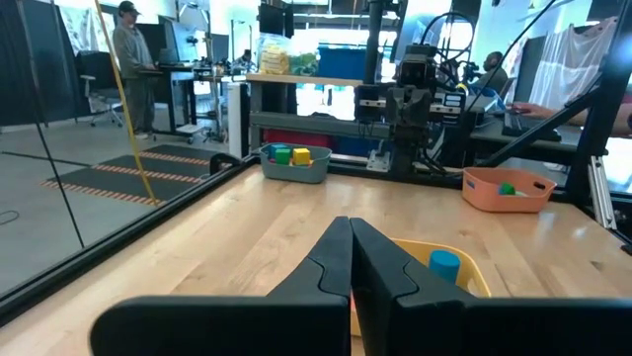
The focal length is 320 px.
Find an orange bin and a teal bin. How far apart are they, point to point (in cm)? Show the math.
Orange bin: pixel (504, 201), depth ≈ 58.6 cm
Teal bin: pixel (293, 173), depth ≈ 68.7 cm
Difference in the image plane ≈ 39.9 cm
Depth difference = 68.7 - 58.6 = 10.1 cm
Total distance = sqrt(difference in the image plane^2 + depth difference^2) = sqrt(39.9^2 + 10.1^2) = 41.2 cm
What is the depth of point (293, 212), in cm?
55.1
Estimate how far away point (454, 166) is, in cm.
108.3
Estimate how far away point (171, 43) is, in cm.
368.4
